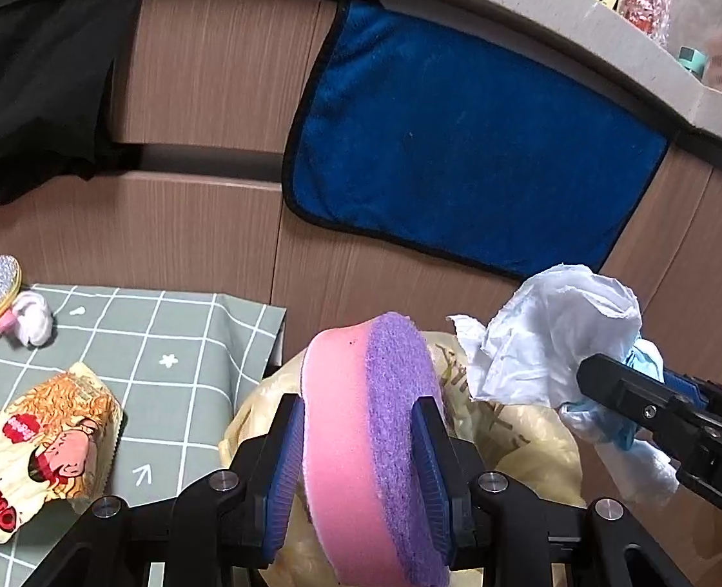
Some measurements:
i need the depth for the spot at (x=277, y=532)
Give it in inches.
2.8in or so.
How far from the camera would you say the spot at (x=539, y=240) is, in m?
Around 0.371m.
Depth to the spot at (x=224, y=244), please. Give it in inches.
Its depth is about 12.9in.
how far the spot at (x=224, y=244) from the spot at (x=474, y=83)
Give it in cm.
Best guess: 24.9cm.
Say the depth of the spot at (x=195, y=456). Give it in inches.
It's about 8.3in away.
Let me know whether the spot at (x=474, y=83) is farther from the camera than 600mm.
nope
